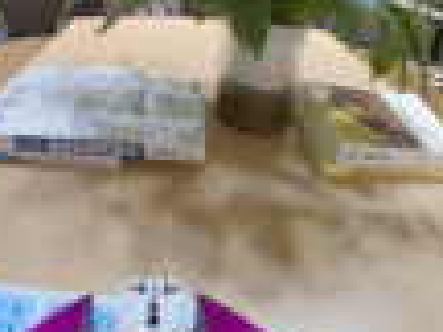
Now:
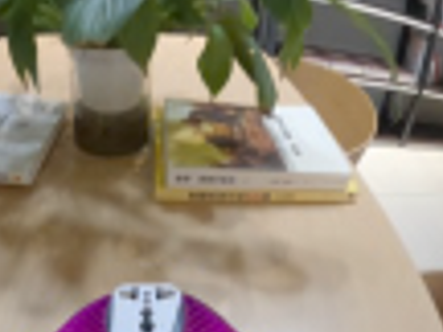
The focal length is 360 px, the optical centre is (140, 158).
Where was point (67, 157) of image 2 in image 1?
[219, 136]
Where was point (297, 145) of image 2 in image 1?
[421, 127]
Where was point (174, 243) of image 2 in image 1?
[355, 216]
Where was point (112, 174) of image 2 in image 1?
[273, 152]
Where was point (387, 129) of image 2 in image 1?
hidden
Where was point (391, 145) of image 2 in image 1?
hidden
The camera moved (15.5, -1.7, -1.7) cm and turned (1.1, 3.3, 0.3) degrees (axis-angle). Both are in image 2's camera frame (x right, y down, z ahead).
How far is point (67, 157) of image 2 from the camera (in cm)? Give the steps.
Match in image 1: (219, 136)
Lens distortion: small
Without the rotation = (219, 136) rotated by (-1.1, -3.3, -0.3) degrees = (197, 143)
Disparity in x = 197 - 67 = 130 px
Pixels from centre = 197 - 140 = 57 px
Depth = (focal length * move right - pixels from centre * move ahead) / disparity = (360 * 15.5 - 57 * (-1.7)) / 130 = (5580 - (-96.9)) / 130 = 5676.9 / 130 = 43.7 cm
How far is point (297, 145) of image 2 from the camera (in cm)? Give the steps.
Match in image 1: (421, 127)
Lens distortion: too large to triangulate
Depth ~ 38.7 cm
